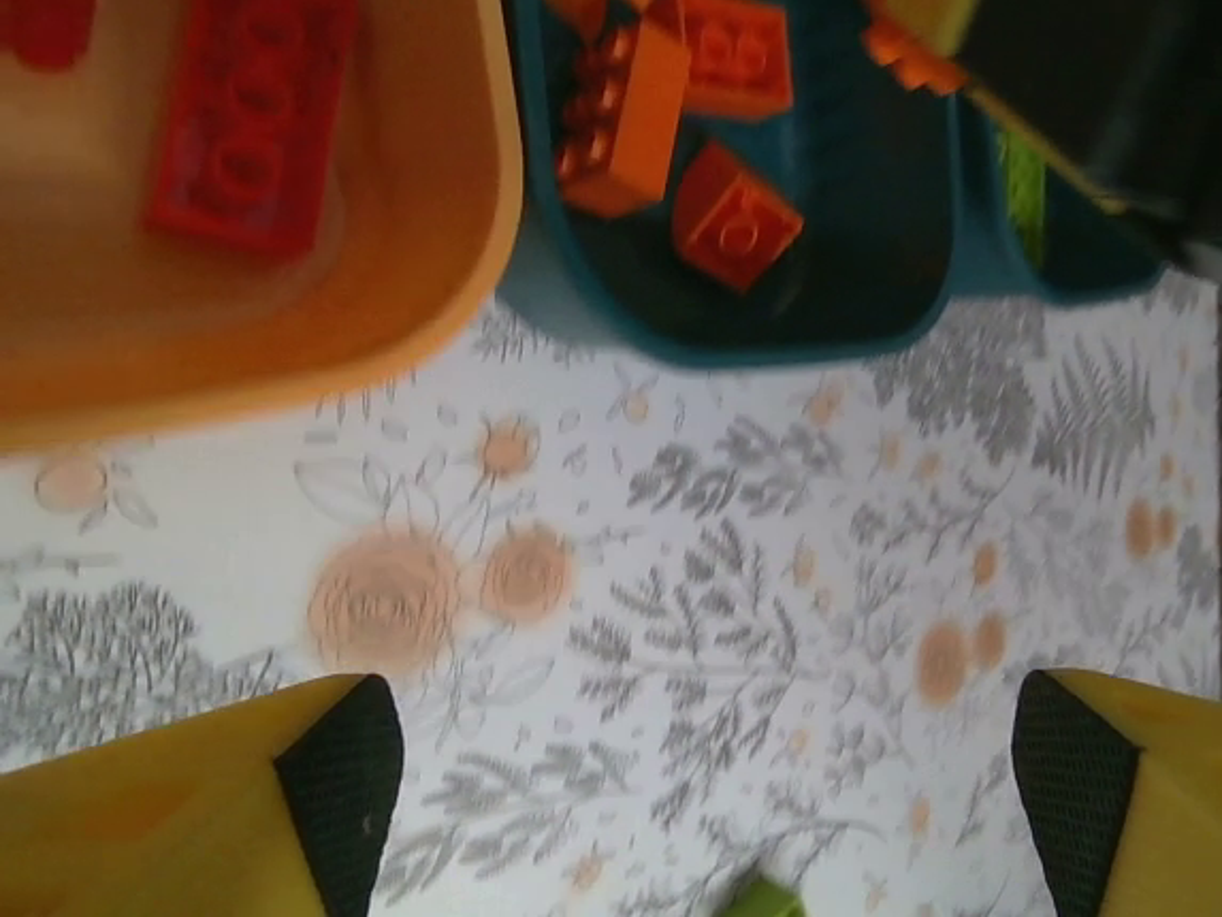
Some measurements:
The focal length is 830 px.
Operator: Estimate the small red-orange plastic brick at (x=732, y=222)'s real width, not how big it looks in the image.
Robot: 4.1 cm
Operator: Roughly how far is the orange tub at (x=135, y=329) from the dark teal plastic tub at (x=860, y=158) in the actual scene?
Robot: 23.0 cm
